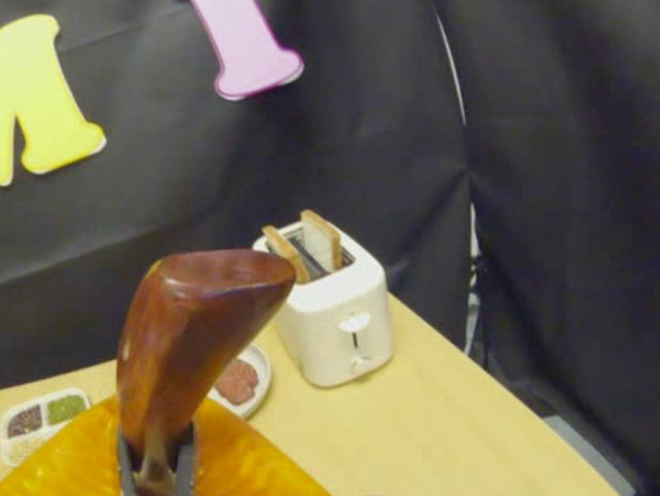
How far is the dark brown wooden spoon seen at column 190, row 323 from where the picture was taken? Somewhere near 80 millimeters.
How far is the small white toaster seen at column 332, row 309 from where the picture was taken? Somewhere near 513 millimeters.
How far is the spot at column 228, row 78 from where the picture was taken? Somewhere near 728 millimeters.
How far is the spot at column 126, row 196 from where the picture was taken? Somewhere near 698 millimeters.
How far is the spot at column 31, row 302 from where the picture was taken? Somewhere near 663 millimeters.
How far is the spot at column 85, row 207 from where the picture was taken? Somewhere near 672 millimeters.
